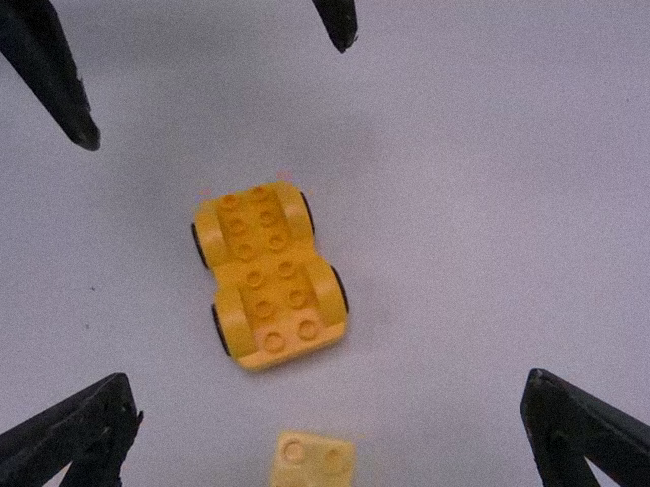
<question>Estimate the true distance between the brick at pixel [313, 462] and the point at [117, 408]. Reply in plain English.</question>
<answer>I'd say 0.092 meters.</answer>
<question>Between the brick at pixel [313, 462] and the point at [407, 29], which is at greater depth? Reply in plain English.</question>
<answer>My answer is the point at [407, 29].</answer>
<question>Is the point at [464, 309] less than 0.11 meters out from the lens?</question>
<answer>No</answer>
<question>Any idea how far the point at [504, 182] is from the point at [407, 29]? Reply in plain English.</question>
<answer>My estimate is 0.163 meters.</answer>
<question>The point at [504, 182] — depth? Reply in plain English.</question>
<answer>Looks like 0.250 meters.</answer>
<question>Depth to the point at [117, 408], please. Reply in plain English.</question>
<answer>The depth is 0.088 meters.</answer>
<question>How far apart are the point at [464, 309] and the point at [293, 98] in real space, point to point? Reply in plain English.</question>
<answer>About 0.185 meters.</answer>
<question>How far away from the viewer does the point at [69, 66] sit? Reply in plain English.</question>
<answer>Close to 0.131 meters.</answer>
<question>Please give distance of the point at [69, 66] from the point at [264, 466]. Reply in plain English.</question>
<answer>0.171 meters or so.</answer>
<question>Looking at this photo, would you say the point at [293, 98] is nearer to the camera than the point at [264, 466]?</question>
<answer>No</answer>
